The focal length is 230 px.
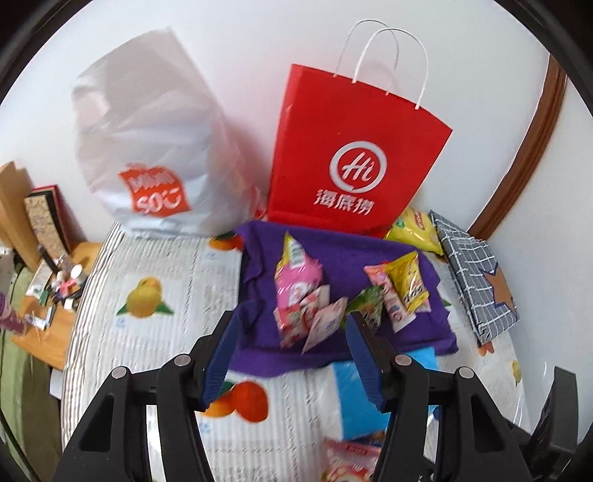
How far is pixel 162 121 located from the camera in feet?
0.552

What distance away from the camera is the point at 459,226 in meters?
0.589

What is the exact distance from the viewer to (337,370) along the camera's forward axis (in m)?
0.209

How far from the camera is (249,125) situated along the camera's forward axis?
344 millimetres

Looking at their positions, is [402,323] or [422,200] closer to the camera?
[402,323]

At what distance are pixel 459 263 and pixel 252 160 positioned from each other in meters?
0.476

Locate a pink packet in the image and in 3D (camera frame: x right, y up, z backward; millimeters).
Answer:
(297, 278), at (5, -24, -264)

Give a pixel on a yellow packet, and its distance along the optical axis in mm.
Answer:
(408, 282), 303 mm

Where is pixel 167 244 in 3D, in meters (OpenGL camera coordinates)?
(-0.201, 0.021, -0.326)

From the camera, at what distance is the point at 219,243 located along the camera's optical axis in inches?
13.76

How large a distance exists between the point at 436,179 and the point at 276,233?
421 millimetres

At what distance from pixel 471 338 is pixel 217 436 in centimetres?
46.6

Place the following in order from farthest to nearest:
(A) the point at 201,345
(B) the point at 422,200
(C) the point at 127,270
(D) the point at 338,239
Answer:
1. (B) the point at 422,200
2. (D) the point at 338,239
3. (C) the point at 127,270
4. (A) the point at 201,345

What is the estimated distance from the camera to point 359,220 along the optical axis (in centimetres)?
37.1

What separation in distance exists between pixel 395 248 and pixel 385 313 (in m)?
0.133

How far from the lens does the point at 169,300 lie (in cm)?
27.1

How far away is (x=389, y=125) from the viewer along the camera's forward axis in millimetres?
238

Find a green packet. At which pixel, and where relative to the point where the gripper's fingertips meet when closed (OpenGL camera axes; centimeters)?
(367, 304), offset (9.8, -2.6, -15.2)

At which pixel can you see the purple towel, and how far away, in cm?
[334, 252], 38.4 cm

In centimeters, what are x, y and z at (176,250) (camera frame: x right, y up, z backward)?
(-18.0, 1.1, -32.2)

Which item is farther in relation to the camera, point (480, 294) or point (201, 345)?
point (480, 294)

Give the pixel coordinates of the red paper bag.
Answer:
(352, 148)
